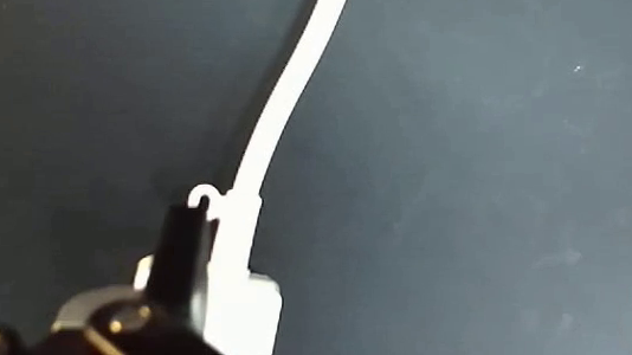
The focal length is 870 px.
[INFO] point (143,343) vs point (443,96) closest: point (143,343)
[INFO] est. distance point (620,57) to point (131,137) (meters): 0.190
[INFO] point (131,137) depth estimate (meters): 0.320
